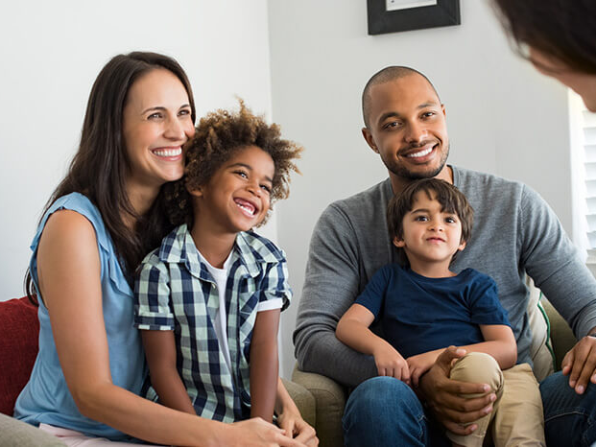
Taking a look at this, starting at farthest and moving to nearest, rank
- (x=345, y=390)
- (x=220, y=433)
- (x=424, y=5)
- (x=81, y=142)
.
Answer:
1. (x=424, y=5)
2. (x=345, y=390)
3. (x=81, y=142)
4. (x=220, y=433)

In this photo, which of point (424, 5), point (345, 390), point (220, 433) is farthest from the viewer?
point (424, 5)

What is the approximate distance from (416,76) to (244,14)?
48.3 inches

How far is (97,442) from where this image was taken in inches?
52.2

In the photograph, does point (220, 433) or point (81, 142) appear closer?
point (220, 433)

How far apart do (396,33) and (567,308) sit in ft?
4.99

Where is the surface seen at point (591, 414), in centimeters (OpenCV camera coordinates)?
(61, 40, 147)

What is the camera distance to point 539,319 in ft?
6.23

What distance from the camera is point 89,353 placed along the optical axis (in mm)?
1284

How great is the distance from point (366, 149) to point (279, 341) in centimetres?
93

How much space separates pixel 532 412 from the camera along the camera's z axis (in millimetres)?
1527

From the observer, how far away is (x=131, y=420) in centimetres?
127

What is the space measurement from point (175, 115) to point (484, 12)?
68.5 inches

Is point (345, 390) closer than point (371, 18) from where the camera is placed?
Yes

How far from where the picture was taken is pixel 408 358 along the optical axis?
5.55 ft

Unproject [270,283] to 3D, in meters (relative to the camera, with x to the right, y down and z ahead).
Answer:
(-0.06, 0.13, 1.51)

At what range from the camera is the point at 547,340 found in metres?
1.90

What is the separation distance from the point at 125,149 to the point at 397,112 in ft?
2.65

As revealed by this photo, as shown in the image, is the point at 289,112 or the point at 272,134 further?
the point at 289,112

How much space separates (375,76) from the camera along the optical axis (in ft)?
6.79

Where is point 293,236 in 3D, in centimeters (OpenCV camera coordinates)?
(-2, 6, 321)

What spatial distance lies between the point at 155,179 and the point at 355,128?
5.47 ft

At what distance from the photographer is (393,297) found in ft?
5.90
